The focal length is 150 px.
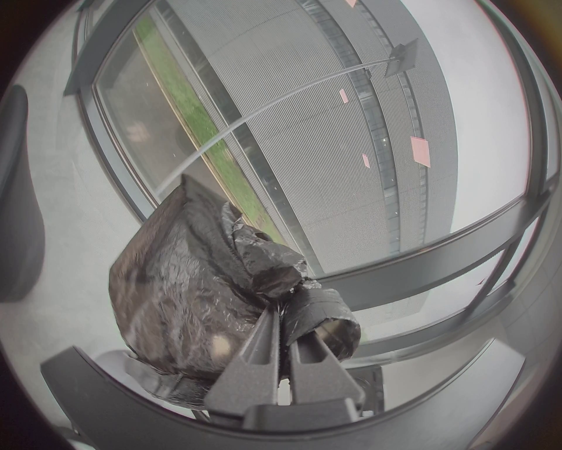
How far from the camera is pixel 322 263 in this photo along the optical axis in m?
0.676

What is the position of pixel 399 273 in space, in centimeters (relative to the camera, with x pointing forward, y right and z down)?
(51.6, 48.9, 19.7)

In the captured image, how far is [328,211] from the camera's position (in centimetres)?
66.1

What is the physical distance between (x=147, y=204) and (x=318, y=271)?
0.802 m

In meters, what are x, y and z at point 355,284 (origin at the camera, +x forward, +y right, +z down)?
(0.570, 0.309, 0.245)

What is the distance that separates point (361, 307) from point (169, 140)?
93.7 centimetres

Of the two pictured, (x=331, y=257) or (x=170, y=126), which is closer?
(x=170, y=126)

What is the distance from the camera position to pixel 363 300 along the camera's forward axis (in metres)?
0.512

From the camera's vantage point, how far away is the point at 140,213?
1.516ft

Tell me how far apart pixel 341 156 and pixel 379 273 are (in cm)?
50.5

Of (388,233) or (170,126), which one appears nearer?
(170,126)

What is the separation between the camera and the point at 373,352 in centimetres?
122.7

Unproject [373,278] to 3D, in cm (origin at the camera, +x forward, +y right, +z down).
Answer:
(56.0, 38.6, 21.9)

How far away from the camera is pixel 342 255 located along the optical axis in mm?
692

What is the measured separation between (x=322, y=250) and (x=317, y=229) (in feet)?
0.325

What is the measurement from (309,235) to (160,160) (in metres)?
0.674

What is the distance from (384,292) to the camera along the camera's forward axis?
19.91 inches

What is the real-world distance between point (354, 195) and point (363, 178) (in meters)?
0.092

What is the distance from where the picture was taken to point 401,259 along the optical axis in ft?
1.818

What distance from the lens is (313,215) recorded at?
677 millimetres
